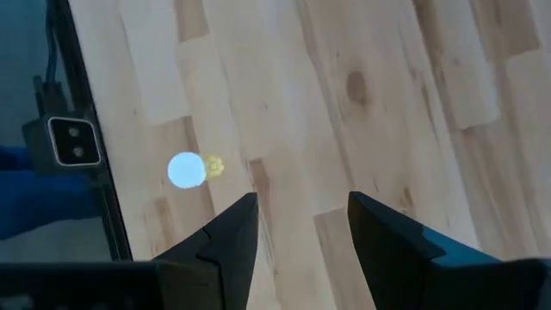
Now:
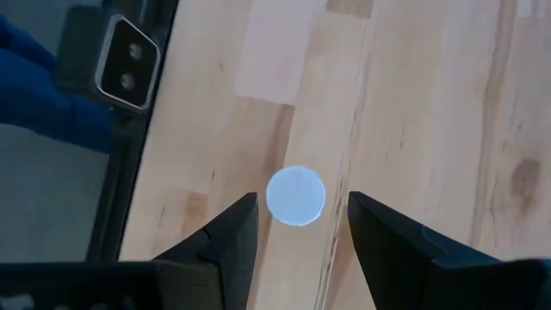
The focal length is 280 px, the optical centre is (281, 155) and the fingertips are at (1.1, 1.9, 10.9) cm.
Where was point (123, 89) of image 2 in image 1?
[78, 157]
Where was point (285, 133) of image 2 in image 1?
[192, 135]
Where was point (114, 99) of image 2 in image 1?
[76, 166]
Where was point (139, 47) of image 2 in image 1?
[76, 129]
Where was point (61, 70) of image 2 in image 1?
[36, 164]
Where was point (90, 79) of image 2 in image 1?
[54, 162]
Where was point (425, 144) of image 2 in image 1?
[281, 97]
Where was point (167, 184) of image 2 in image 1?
[139, 202]
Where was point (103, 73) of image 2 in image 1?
[58, 154]
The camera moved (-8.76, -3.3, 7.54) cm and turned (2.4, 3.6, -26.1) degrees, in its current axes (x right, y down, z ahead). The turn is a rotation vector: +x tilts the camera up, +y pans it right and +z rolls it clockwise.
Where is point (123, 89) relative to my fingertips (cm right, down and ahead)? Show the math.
Match in image 1: (78, 157)
Lens distortion: small
With the camera's turn undone = (78, 157) rotated by (-2.4, -3.6, 26.1) degrees = (70, 71)
Disparity in x = 70 - 123 = -53 px
Pixels from centre = 70 - 281 = -211 px
Depth = (focal length · move right - pixels from centre · move ahead) / disparity = (280 · (-8.76) - (-211) · 7.54) / (-53) = (-2452.8 - (-1590.94)) / (-53) = -861.86 / (-53) = 16.3 cm
Right of the camera ≈ -9.4 cm
Down from the camera ≈ -3.9 cm
From the fingertips = (right, down, depth) - fingertips = (-9.4, -3.9, 16.3) - (1.1, 1.9, 10.9) = (-10.5, -5.8, 5.4) cm
Between the fingers? no
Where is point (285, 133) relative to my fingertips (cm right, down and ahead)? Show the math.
Match in image 1: (192, 135)
Lens distortion: small
With the camera's turn undone = (192, 135) rotated by (-2.4, -3.6, 26.1) degrees = (189, 104)
Disparity in x = 189 - 285 = -96 px
Pixels from centre = 189 - 281 = -92 px
Depth = (focal length · move right - pixels from centre · move ahead) / disparity = (280 · (-8.76) - (-92) · 7.54) / (-96) = (-2452.8 - (-693.68)) / (-96) = -1759.12 / (-96) = 18.3 cm
Right of the camera = (x - centre x) · depth / focal length = (285 - 281) · 18.3 / 280 = 0.3 cm
Down from the camera = (y - centre y) · depth / focal length = (133 - 155) · 18.3 / 280 = -1.4 cm
From the fingertips = (right, down, depth) - fingertips = (0.3, -1.4, 18.3) - (1.1, 1.9, 10.9) = (-0.8, -3.3, 7.4) cm
Between the fingers? no
